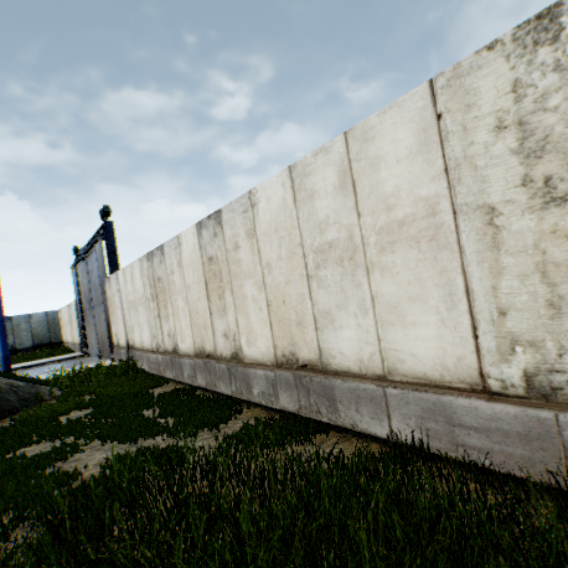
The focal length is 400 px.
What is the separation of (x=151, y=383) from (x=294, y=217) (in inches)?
296

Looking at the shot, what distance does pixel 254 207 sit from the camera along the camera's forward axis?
6.54 metres

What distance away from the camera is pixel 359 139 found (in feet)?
14.5

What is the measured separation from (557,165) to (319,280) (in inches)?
123

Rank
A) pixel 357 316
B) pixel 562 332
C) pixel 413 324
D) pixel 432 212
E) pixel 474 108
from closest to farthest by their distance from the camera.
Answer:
pixel 562 332 → pixel 474 108 → pixel 432 212 → pixel 413 324 → pixel 357 316

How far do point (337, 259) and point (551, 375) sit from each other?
8.69 feet

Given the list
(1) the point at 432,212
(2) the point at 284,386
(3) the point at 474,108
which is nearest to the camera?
(3) the point at 474,108

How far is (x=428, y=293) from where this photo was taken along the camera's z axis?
388 cm

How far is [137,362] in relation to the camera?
14.5 m

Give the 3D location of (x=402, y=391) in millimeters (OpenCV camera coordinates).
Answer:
(1308, 1172, 4290)

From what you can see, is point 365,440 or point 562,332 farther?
point 365,440

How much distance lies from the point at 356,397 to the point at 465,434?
59.1 inches

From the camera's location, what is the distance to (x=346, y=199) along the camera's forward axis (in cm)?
470

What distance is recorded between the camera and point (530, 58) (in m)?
2.83

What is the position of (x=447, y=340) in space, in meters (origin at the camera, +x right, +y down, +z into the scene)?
(1.60, 0.55, 3.77)

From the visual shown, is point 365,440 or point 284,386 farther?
point 284,386

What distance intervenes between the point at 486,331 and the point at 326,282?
2233mm

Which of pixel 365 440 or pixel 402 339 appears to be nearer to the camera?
pixel 402 339

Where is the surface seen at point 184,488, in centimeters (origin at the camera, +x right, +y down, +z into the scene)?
(-106, 219, 446)

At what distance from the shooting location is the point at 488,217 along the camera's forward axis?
3.27m

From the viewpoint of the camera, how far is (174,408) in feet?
26.9

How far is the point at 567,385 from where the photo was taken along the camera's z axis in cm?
291

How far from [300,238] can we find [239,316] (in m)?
2.49
